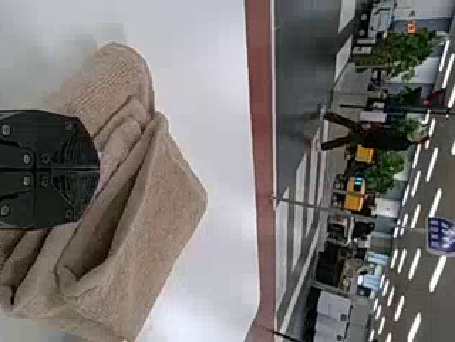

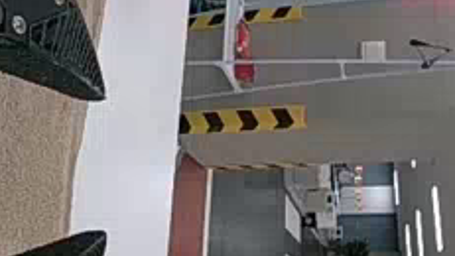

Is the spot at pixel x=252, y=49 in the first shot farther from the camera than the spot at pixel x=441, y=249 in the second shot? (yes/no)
no
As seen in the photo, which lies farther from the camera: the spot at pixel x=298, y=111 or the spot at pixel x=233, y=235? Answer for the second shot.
spot at pixel x=233, y=235
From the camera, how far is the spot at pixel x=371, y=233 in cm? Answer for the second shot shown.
1443
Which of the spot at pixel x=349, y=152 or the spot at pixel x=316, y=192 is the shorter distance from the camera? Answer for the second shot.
spot at pixel x=349, y=152
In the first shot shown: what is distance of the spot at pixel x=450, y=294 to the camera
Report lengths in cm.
626
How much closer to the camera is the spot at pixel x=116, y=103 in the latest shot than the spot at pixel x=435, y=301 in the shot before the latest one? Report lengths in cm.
664
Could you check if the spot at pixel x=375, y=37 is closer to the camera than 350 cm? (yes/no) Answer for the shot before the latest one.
no
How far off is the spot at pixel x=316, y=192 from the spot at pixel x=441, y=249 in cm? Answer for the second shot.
262
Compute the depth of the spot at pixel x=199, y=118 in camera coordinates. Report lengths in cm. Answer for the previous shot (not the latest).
40
